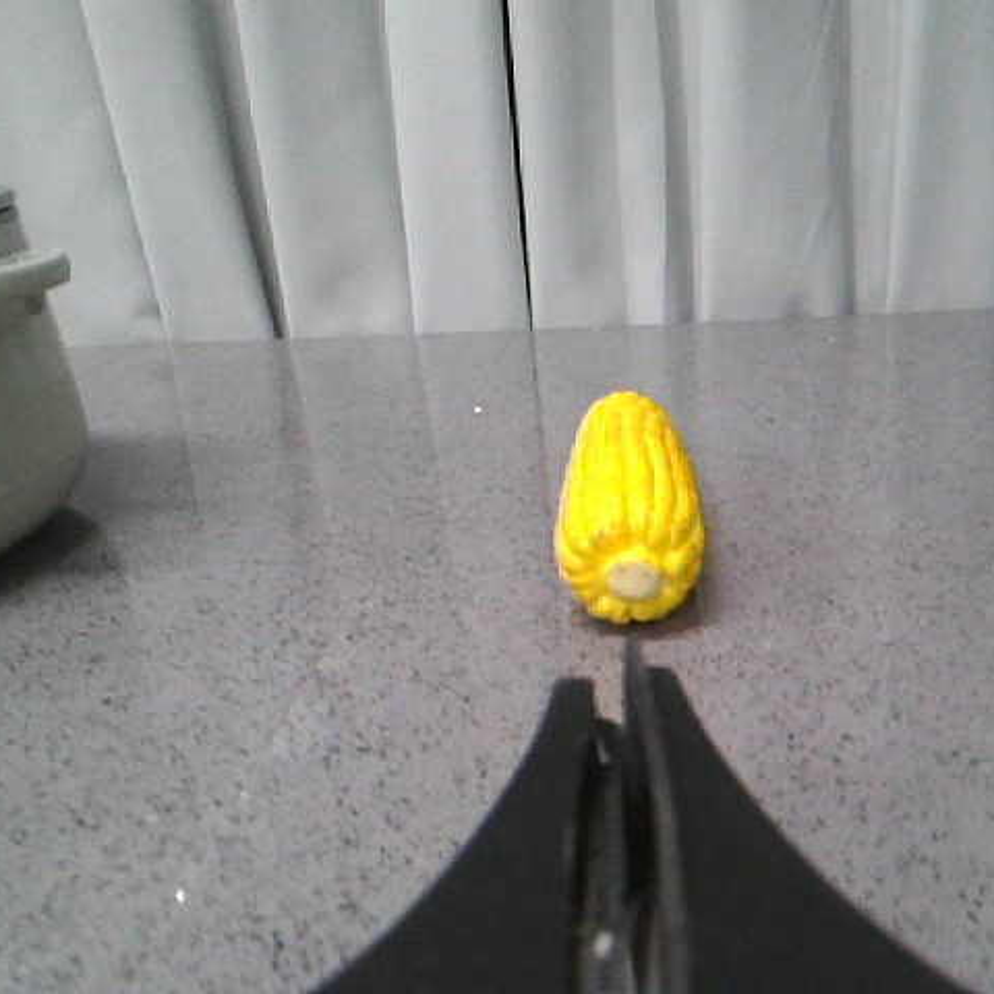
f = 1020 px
Looking down the gripper's axis, how far ahead of the tips is the pot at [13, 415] (inches)? Number only.
11.0
Work out how far left or right the pot is from the claw. Give it in inches.
left 9.1
